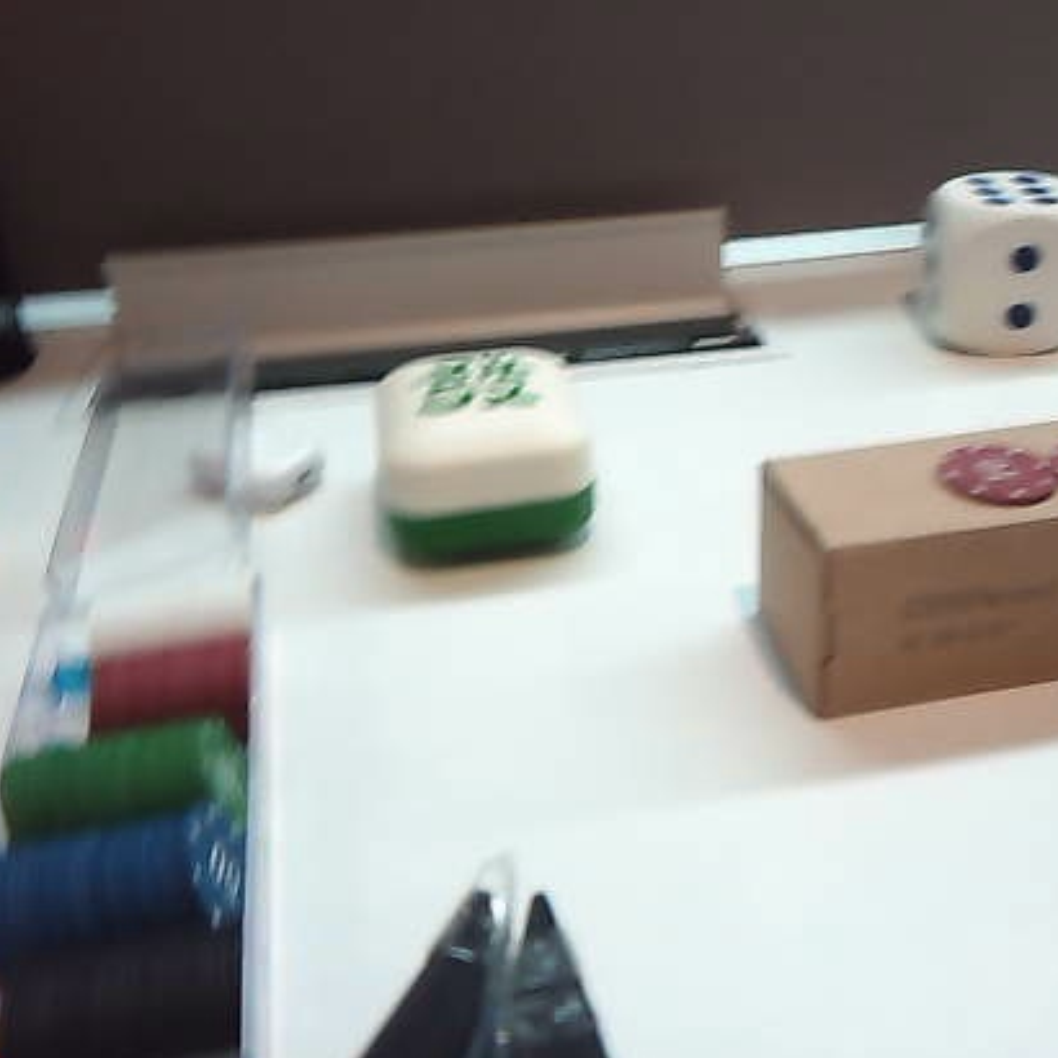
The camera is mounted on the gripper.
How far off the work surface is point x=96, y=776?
approximately 40 millimeters
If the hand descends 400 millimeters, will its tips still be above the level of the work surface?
no
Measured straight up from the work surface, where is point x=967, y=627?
approximately 28 millimeters
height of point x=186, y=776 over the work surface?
approximately 37 millimeters
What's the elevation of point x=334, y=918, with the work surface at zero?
approximately 0 millimeters
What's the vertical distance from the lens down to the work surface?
approximately 265 millimeters
